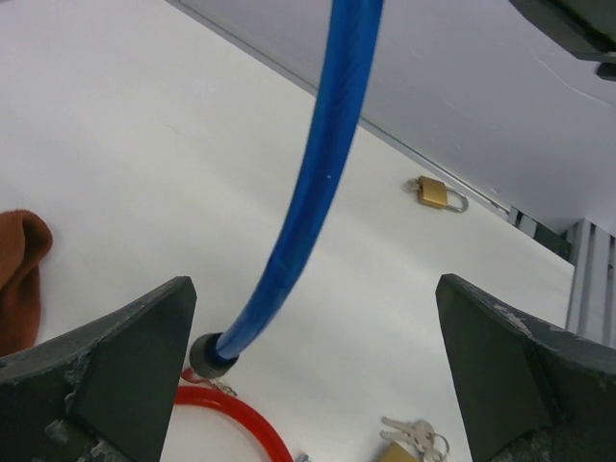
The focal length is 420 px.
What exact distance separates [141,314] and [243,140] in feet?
1.199

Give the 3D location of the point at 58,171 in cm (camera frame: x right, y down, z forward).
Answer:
(-21.8, -5.2, 36.8)

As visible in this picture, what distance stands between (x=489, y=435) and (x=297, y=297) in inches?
10.42

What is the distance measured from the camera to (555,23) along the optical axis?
0.100 m

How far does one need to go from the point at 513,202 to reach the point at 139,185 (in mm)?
475

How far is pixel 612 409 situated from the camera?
0.059m

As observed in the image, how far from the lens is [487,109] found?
51.2cm

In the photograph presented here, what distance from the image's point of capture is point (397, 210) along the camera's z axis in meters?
0.454

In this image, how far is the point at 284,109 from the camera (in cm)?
49.7

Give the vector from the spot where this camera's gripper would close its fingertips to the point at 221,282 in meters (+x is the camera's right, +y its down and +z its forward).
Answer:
(-0.075, 0.024, 0.202)

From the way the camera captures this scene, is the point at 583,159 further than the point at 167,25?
No

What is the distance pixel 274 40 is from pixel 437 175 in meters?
0.302

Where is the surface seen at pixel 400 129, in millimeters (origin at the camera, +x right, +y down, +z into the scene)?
(130, -141, 575)

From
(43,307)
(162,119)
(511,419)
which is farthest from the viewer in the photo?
(162,119)

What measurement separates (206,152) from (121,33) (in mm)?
205

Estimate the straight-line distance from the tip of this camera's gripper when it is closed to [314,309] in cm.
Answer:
21.6

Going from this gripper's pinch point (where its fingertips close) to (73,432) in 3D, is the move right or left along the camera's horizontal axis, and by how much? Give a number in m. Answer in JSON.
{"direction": "left", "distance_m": 0.046}

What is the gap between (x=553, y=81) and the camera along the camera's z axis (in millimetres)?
454

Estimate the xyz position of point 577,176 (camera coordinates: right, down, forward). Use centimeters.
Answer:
(33.9, -6.8, 50.7)

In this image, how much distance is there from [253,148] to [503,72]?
30.4 cm

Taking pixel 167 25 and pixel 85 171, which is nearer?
pixel 85 171

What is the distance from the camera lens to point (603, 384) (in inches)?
2.40

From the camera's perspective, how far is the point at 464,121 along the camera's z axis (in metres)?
0.537

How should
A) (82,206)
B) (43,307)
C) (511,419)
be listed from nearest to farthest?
(511,419) → (43,307) → (82,206)

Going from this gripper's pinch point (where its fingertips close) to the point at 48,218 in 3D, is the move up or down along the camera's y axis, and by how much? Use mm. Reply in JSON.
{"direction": "up", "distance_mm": 30}

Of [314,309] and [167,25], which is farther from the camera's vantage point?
[167,25]

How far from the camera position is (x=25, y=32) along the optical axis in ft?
1.488
